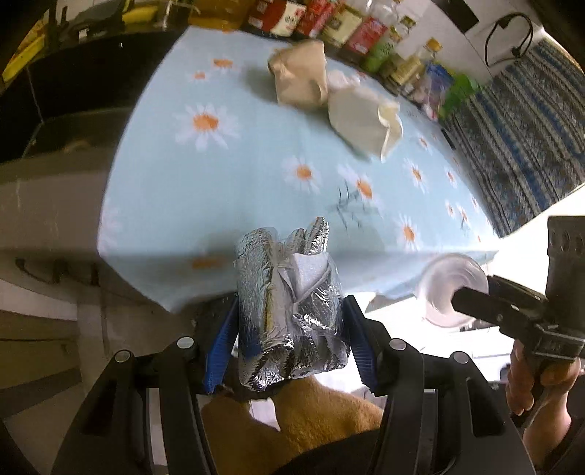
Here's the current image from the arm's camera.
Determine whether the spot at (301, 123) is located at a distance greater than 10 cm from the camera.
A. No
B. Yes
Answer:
B
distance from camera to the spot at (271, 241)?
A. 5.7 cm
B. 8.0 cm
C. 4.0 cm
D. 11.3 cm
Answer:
D
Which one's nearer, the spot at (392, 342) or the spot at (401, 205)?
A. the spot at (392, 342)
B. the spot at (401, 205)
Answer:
A
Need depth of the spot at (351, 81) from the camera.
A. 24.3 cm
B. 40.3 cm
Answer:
A
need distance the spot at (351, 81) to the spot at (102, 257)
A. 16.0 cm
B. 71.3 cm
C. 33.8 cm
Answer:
C
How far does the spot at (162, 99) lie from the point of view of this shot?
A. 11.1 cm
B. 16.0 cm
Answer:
B
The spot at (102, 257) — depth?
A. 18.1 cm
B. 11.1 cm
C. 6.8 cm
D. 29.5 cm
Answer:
B
